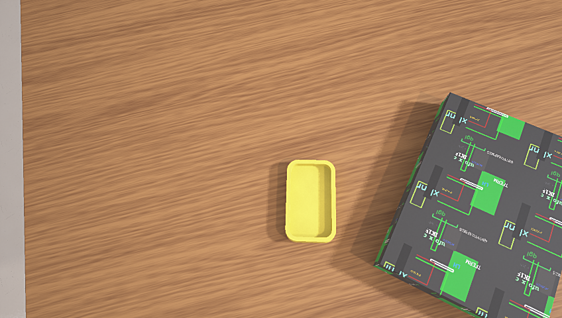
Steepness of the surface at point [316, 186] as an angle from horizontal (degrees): 0 degrees
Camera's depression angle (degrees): 71 degrees
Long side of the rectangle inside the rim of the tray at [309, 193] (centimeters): 7.8 cm
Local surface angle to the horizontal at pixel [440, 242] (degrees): 0 degrees
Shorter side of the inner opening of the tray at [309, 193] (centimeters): 4.3 cm
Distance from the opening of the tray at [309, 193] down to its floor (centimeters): 0.8 cm
